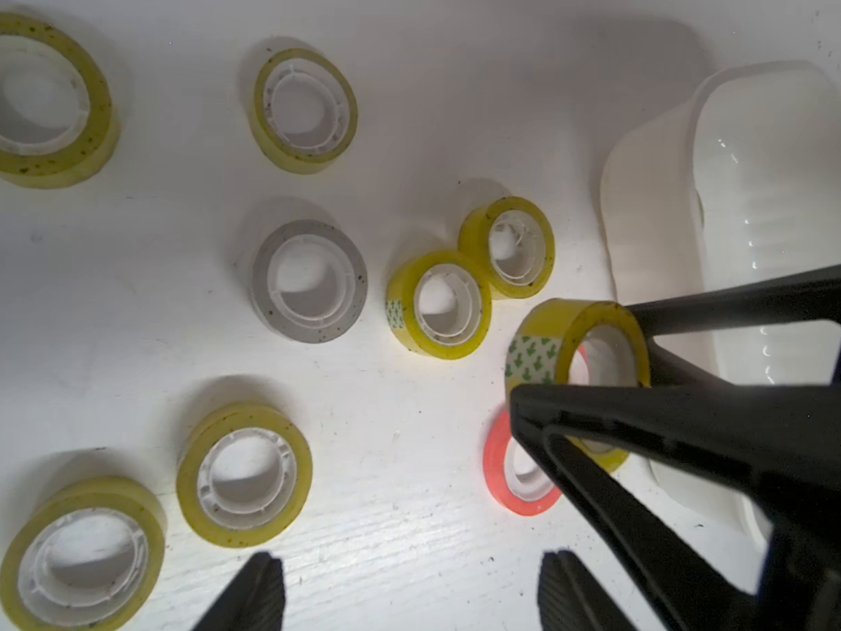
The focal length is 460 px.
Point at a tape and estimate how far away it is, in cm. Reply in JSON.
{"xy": [81, 564], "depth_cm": 16.4}
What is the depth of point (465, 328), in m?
0.22
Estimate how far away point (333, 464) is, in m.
0.20
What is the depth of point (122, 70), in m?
0.17
